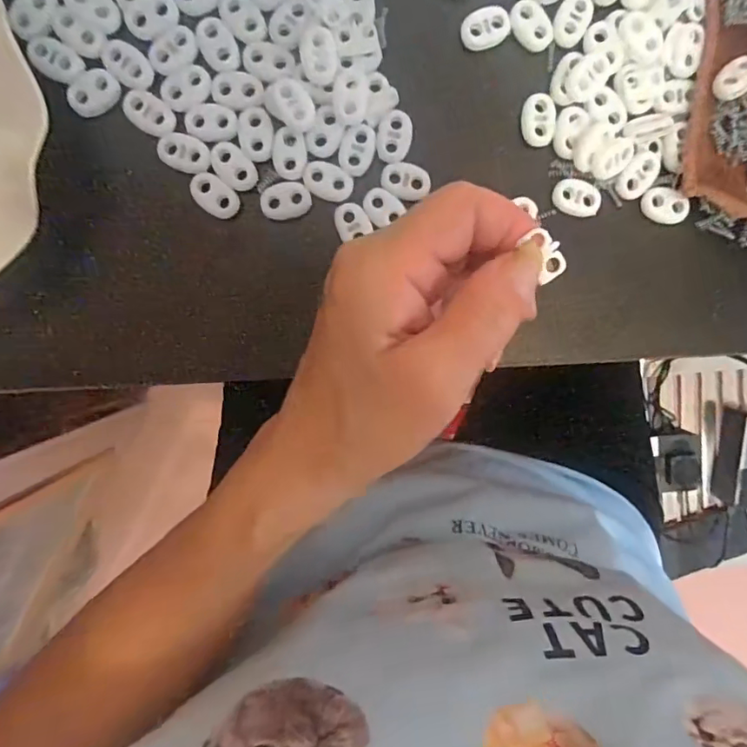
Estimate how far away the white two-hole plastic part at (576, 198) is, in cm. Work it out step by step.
Edge pixels: (551, 198), (602, 198)
Physical span ≈ 2.3 cm
Span in pixels = 602 − 551 = 51 px
Focal length ≈ 520 px
Distance = focal length × physical span ÷ span in pixels = 520 × 2.3 ÷ 51 = 23.5 cm
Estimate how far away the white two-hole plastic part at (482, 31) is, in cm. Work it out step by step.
Edge pixels: (460, 28), (511, 28)
Physical span ≈ 2.3 cm
Span in pixels = 511 − 460 = 51 px
Distance = focal length × physical span ÷ span in pixels = 520 × 2.3 ÷ 51 = 23.5 cm
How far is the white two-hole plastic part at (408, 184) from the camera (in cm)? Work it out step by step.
Edge pixels: (380, 181), (431, 181)
Physical span ≈ 2.3 cm
Span in pixels = 431 − 380 = 51 px
Distance = focal length × physical span ÷ span in pixels = 520 × 2.3 ÷ 51 = 23.5 cm
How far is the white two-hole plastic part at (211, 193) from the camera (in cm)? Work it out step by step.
Edge pixels: (192, 178), (236, 214)
Physical span ≈ 2.5 cm
Span in pixels = √((236 − 192)² + (214 − 178)²) = 57 px
Distance = focal length × physical span ÷ span in pixels = 520 × 2.5 ÷ 57 = 22.8 cm
